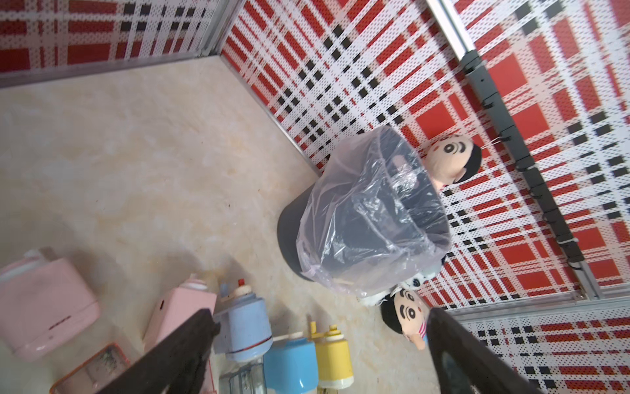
Q: Is the yellow sharpener at <335, 374> left or right of the robot hand? Reply in plain English.
A: Right, that's it.
Q: Forward gap along the gripper's axis between gripper tips and the yellow sharpener at <335, 374>, in cm? Reply in plain English.
A: Around 14.1 cm to go.
Q: Identify whether the end effector should move up or down in the wrist image to point at the yellow sharpener at <335, 374>. Reply in plain English.
A: Down, in the camera frame.
